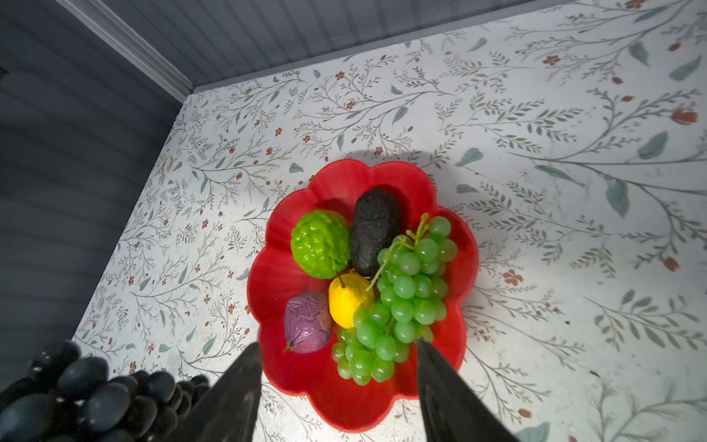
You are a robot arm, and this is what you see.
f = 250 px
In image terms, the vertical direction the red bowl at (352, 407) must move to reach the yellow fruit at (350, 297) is up.
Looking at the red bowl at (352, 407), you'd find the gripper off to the left in this shot.
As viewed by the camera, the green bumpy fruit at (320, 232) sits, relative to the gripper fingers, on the left.
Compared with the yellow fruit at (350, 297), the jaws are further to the left in the image.
